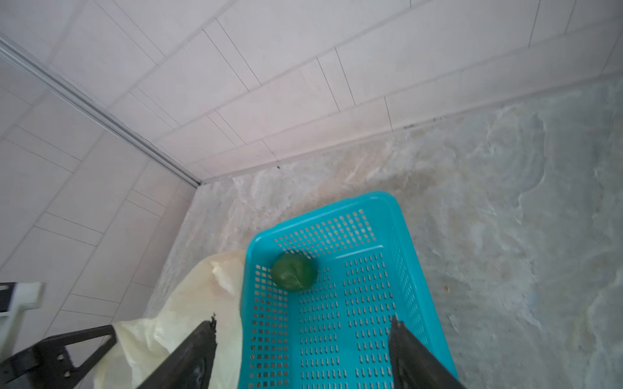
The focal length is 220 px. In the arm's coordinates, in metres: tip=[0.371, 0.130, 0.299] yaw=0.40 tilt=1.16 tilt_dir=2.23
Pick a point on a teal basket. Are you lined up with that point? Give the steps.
Teal basket: at (314, 342)
Going straight down, the gripper lands at: (410, 357)
Error right in the image ≈ -0.141 m
Error up in the image ≈ 0.021 m
Image right, in the arm's axes = (cos(yaw), sin(yaw)) = (cos(0.40), sin(0.40)) = (0.921, 0.389)
Image up, in the arm's axes = (-sin(yaw), cos(yaw)) = (-0.389, 0.921)
Move = error right × image right + error up × image up = -0.141 × (0.921, 0.389) + 0.021 × (-0.389, 0.921) = (-0.138, -0.036) m
New position = tip + move = (0.371, 0.130) + (-0.138, -0.036) = (0.233, 0.094) m
Length of the move = √((-0.138)² + (-0.036)²) = 0.143 m
Lined up (within 0.02 m)? 0.143 ≥ 0.02, so no
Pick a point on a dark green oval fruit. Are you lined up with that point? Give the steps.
Dark green oval fruit: at (293, 270)
Going straight down, the gripper lands at: (410, 357)
Error right in the image ≈ -0.147 m
Error up in the image ≈ 0.113 m
Image right, in the arm's axes = (cos(yaw), sin(yaw)) = (cos(0.40), sin(0.40)) = (0.921, 0.389)
Image up, in the arm's axes = (-sin(yaw), cos(yaw)) = (-0.389, 0.921)
Move = error right × image right + error up × image up = -0.147 × (0.921, 0.389) + 0.113 × (-0.389, 0.921) = (-0.179, 0.047) m
New position = tip + move = (0.371, 0.130) + (-0.179, 0.047) = (0.192, 0.177) m
Length of the move = √((-0.179)² + 0.047²) = 0.185 m
Lined up (within 0.02 m)? 0.185 ≥ 0.02, so no
